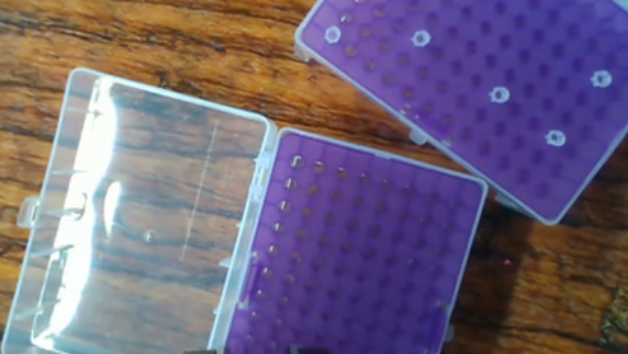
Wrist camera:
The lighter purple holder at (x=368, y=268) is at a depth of 261 millimeters.
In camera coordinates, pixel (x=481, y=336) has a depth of 312 millimeters.
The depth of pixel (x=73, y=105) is 290 millimeters.
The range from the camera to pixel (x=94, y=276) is 297 millimeters.
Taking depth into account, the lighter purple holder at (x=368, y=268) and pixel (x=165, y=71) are 122 millimeters apart.
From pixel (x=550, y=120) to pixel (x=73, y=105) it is 194 millimeters.
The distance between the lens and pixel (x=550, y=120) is 262 millimeters.
